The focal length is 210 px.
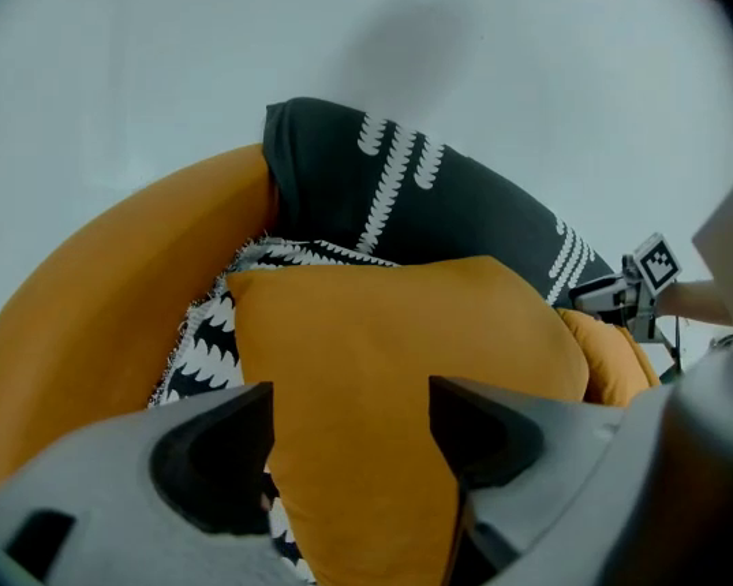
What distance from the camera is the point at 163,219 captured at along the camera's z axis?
0.494ft

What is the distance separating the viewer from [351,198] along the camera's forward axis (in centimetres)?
39.6

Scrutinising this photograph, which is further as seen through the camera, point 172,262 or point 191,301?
point 191,301

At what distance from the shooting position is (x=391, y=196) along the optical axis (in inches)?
15.74

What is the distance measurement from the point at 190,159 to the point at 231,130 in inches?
6.04

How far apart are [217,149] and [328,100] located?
0.30m

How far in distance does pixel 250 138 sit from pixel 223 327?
43.7 cm

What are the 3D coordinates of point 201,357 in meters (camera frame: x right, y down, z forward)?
(-0.183, 0.075, 0.185)

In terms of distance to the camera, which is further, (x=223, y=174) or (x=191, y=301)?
(x=223, y=174)

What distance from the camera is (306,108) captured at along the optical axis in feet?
0.99

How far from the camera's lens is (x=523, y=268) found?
0.51 meters

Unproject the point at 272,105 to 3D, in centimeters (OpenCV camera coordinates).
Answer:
(-18.5, -38.4, 30.1)

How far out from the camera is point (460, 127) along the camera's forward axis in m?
0.36

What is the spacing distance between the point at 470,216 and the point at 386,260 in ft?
0.72

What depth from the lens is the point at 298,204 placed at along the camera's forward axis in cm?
37.1

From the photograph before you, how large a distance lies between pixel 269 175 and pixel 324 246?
178 millimetres

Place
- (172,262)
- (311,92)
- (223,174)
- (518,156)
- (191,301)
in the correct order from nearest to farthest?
1. (172,262)
2. (191,301)
3. (223,174)
4. (311,92)
5. (518,156)

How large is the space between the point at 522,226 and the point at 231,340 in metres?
0.65

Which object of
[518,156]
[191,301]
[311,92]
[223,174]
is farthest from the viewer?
[518,156]

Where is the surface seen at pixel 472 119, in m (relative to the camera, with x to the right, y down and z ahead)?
(0.245, -0.378, 0.347)

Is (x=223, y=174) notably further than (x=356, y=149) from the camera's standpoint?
No

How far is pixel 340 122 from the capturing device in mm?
322

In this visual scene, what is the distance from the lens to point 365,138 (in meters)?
0.34
